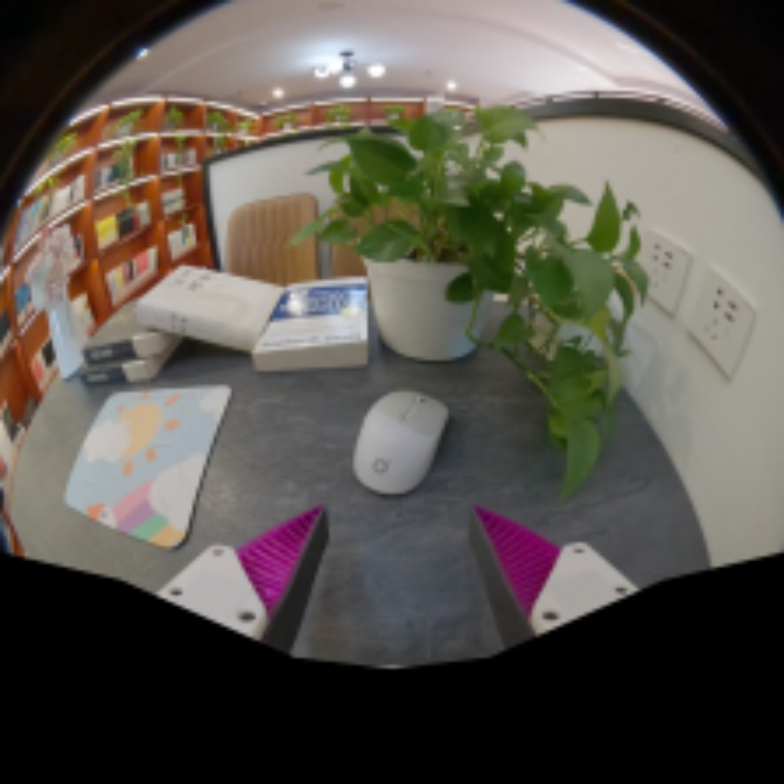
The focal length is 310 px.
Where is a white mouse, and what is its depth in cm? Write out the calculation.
Pixel: (397, 439)
Endpoints: (361, 428), (433, 455)
Apparent size = √((433 − 361)² + (455 − 428)²) = 77 px
Physical size ≈ 6.1 cm
Depth = focal length × physical size / apparent size = 310 × 6.1 / 77 = 24.6 cm
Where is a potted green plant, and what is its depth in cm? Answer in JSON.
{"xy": [456, 190], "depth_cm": 17.2}
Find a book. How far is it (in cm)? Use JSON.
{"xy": [316, 323], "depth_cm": 37.8}
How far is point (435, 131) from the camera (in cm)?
15.8
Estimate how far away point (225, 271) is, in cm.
126.0
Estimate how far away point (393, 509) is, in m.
0.225
